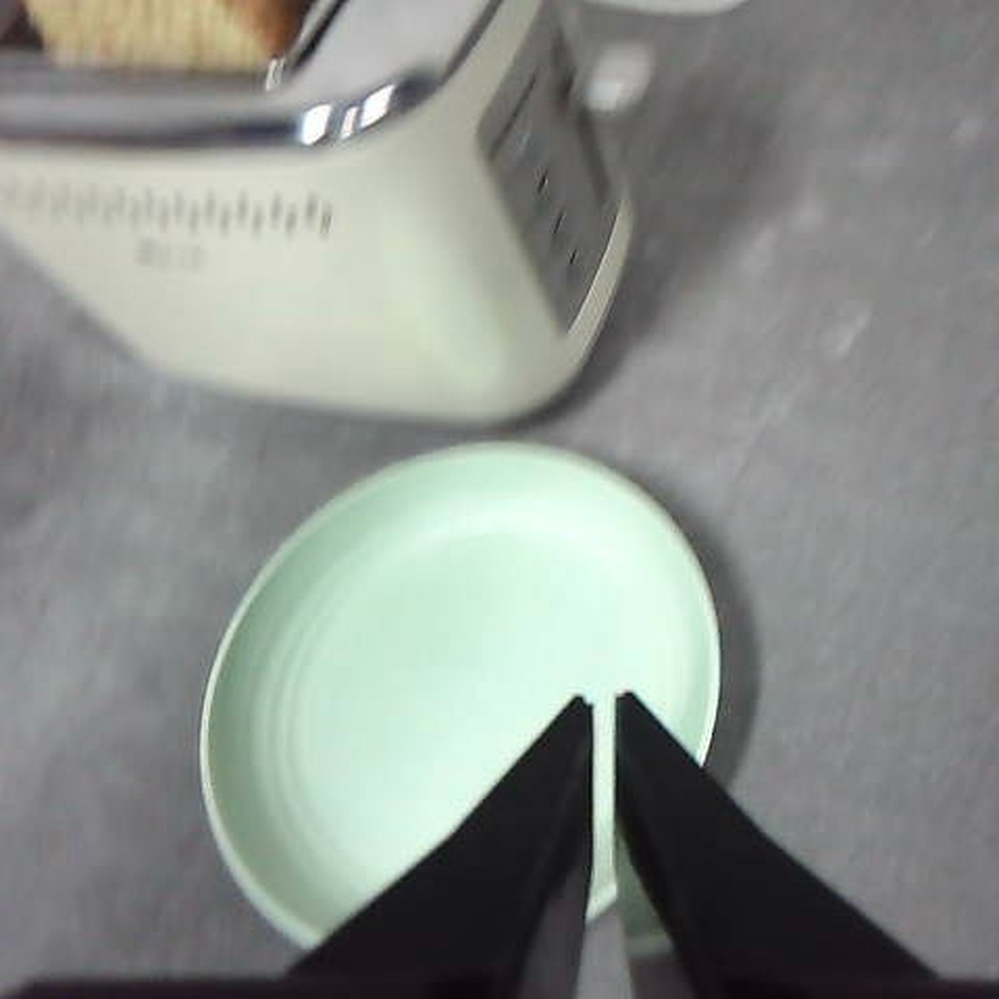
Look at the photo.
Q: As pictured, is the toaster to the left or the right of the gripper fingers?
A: Left
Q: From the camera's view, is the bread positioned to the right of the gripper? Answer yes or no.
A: No
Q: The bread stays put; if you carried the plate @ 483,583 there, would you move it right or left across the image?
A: Left
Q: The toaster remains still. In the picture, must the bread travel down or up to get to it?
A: Down
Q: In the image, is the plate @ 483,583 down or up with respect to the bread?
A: Down
